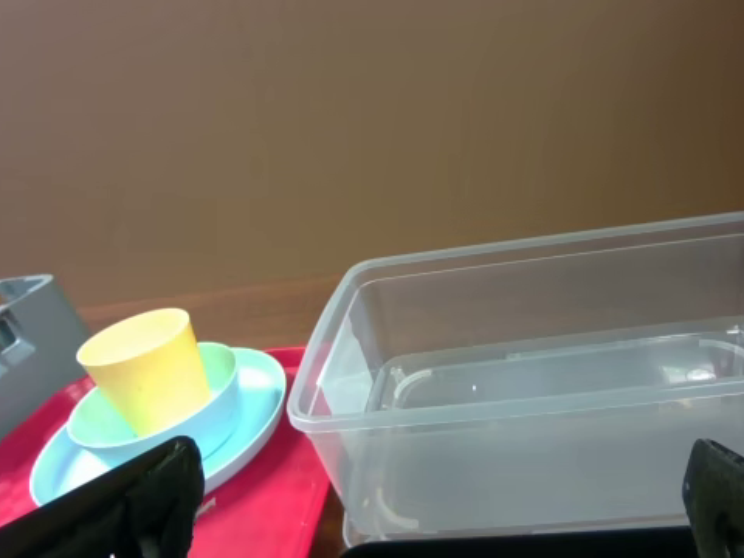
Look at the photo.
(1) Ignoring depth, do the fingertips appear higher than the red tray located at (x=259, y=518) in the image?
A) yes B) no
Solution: A
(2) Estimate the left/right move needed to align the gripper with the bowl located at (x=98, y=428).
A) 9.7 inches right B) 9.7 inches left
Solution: B
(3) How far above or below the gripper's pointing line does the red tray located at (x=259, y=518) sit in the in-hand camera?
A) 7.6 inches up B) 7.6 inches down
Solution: B
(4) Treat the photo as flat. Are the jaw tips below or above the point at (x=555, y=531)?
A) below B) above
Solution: B
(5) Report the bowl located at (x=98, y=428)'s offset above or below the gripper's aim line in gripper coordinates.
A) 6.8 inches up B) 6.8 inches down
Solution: B
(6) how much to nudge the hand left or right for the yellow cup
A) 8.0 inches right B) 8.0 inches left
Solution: B
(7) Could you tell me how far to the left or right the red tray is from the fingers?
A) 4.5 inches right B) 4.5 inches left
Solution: B
